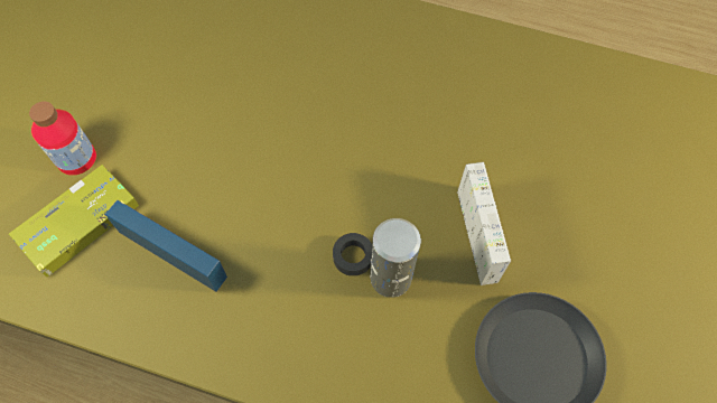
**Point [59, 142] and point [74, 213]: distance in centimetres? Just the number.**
9.3

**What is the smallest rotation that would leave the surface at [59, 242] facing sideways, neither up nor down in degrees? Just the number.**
90

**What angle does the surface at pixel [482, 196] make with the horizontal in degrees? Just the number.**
1

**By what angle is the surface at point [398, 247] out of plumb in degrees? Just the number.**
90

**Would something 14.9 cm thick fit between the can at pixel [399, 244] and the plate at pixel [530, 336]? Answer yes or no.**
No

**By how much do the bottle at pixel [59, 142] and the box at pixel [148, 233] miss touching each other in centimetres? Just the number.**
10.3

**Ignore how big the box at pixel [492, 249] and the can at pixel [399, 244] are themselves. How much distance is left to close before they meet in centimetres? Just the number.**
8.6

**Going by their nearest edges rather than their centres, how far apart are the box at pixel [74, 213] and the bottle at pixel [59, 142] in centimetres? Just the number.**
2.3

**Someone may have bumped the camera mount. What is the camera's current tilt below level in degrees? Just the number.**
64

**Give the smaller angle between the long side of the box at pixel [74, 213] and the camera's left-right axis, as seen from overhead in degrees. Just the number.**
45

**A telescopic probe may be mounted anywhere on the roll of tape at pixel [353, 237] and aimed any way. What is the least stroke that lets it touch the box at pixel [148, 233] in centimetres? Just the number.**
13.8

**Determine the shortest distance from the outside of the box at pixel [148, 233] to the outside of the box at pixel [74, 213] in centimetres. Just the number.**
0.8

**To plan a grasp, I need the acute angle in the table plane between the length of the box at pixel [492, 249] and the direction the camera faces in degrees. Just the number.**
10

